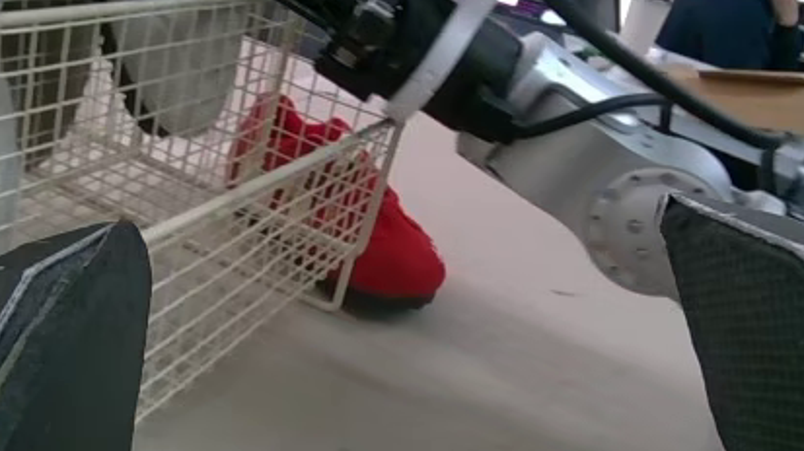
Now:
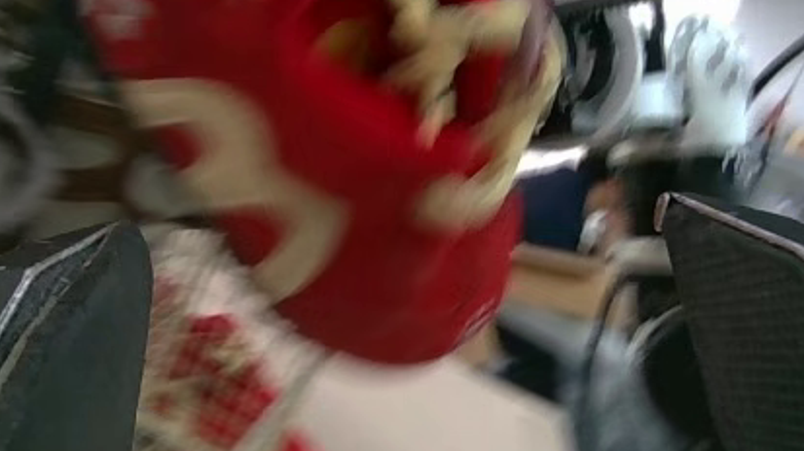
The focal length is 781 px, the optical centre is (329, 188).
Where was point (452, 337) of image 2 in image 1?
moved
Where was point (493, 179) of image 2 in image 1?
moved
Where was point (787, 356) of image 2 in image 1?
on the gripper
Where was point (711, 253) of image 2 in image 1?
on the gripper
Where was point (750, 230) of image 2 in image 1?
on the gripper
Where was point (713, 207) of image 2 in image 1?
on the gripper
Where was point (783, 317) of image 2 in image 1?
on the gripper
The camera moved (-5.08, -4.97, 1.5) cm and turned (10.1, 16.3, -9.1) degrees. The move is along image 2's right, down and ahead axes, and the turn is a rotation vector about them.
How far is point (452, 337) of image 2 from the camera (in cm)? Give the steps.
Same point in image 1: it moved, so can't triangulate
Depth by eye ≈ 13.3 cm
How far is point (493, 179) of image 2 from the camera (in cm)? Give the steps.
Same point in image 1: it moved, so can't triangulate
Depth by eye ≈ 11.9 cm
